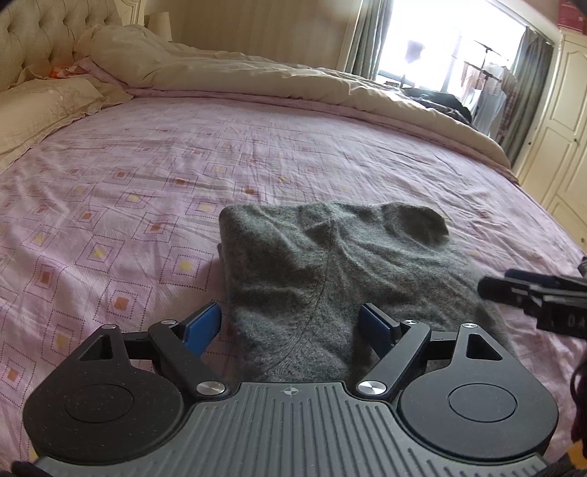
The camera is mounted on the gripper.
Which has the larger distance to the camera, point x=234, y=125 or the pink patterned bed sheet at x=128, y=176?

point x=234, y=125

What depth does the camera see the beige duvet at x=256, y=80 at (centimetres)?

68.9 cm

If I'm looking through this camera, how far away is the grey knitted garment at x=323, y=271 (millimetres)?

173 mm

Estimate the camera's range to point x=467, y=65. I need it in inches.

71.7 in

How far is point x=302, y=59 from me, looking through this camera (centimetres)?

190.0 cm

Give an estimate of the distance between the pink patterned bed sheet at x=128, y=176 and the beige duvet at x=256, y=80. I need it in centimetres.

57.0 cm

